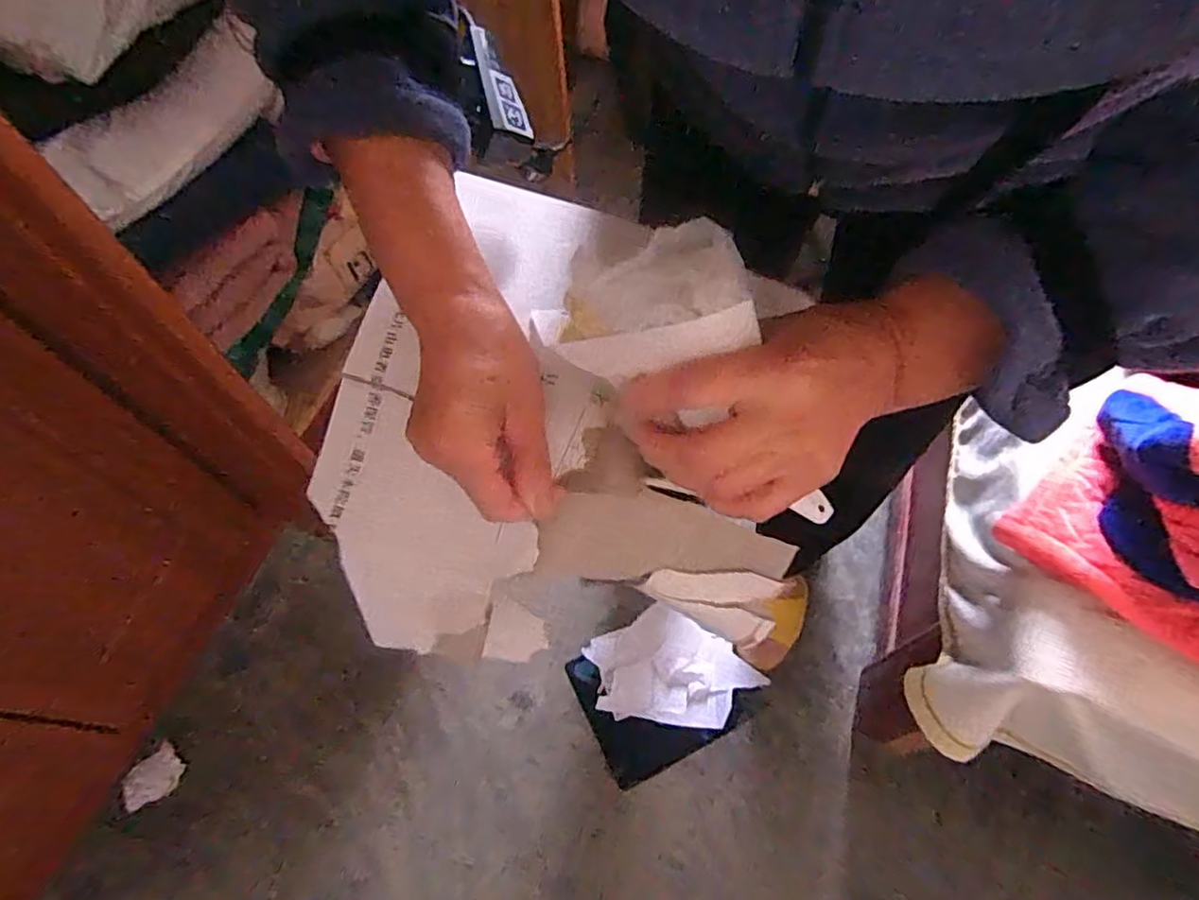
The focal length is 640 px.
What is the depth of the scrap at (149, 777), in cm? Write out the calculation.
Edges: (122, 807), (181, 759)
Real size ~ 11.0 cm
Size in the image = sqrt((181 - 122)**2 + (807 - 759)**2) = 76 px
Depth = focal length * real size / size in the image = 640 * 11.0 / 76 = 92.6 cm
